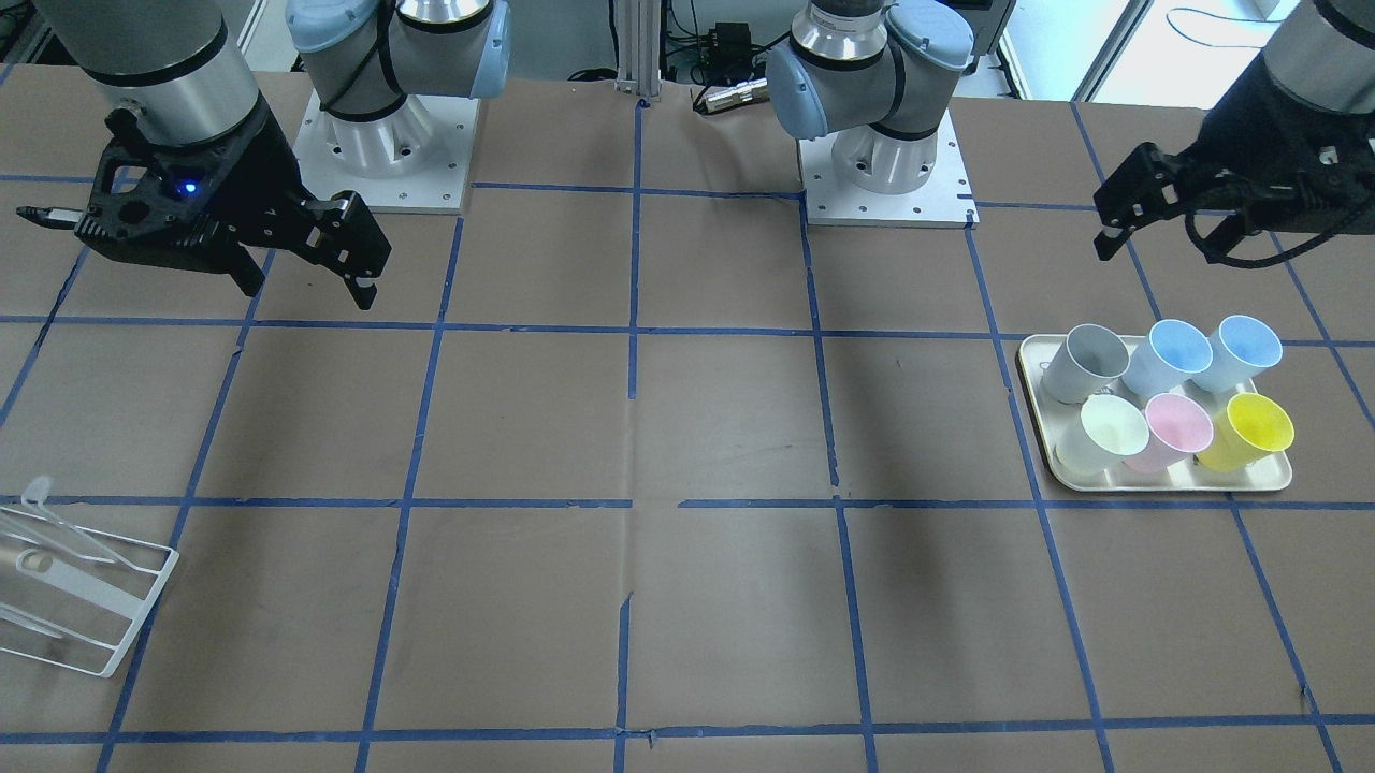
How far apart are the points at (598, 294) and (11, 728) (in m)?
0.744
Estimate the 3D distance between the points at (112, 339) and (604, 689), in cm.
74.6
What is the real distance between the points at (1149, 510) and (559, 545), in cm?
68.7
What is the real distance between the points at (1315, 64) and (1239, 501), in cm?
63.6
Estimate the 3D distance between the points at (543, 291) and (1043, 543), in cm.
68.8
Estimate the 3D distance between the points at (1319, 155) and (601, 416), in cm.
69.0
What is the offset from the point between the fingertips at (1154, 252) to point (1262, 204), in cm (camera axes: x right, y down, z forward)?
3.3, -2.1, -7.2
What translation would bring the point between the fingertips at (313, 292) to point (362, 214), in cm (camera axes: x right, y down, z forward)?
7.2, -4.4, -7.5
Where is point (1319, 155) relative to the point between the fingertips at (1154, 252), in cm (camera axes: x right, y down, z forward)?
1.8, -3.6, -13.8
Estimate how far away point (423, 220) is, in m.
1.046
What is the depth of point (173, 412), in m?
0.878
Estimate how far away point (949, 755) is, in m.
0.739
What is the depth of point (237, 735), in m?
0.717
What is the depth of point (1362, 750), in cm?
75.5
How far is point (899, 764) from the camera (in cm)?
73.3
